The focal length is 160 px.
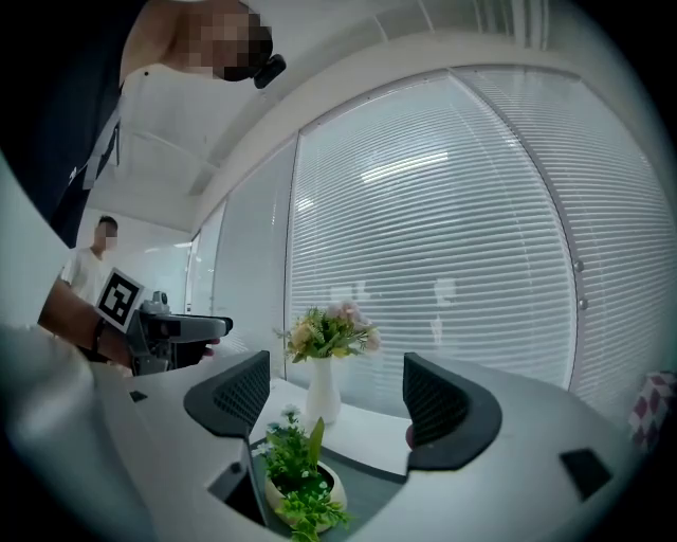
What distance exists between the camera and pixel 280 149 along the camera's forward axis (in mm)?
1072

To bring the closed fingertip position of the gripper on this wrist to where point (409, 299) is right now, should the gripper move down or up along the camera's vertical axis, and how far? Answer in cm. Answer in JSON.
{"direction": "down", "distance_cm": 3.9}

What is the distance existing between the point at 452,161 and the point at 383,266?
1.508 feet

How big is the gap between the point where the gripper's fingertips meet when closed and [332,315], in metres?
0.302

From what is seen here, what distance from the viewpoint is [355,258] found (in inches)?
22.82

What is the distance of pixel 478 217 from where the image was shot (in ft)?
1.239

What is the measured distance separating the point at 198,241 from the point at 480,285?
3402mm

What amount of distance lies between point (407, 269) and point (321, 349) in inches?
13.60

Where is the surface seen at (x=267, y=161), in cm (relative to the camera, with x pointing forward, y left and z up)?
(116.5, 61.1, 93.1)

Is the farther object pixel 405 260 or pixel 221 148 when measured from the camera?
pixel 221 148

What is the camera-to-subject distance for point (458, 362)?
1.152 ft

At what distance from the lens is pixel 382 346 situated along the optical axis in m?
0.479

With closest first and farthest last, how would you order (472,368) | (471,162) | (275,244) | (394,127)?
(472,368), (471,162), (394,127), (275,244)

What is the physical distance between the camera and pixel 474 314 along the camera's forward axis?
0.355 meters

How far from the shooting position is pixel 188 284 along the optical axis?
2374 mm

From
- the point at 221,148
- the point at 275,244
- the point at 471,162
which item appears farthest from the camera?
the point at 221,148

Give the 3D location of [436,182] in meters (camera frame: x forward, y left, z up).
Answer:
(0.458, -0.337, 0.296)

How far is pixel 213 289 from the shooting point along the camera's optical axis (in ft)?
4.408

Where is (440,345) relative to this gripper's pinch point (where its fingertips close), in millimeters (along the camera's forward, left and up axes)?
(283, -303, -168)

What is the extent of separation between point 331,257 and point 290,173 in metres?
0.692

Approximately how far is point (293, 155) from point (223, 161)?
250.3 cm

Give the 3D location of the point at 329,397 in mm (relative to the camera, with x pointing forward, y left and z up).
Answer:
(361, 22, -344)

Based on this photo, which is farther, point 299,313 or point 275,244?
point 275,244

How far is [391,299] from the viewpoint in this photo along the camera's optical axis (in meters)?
0.490

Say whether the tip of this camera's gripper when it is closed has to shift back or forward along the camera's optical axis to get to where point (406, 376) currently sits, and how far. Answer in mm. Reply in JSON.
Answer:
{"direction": "back", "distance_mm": 32}

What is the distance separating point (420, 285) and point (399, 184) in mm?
370

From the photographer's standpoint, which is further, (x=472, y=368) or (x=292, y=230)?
(x=292, y=230)
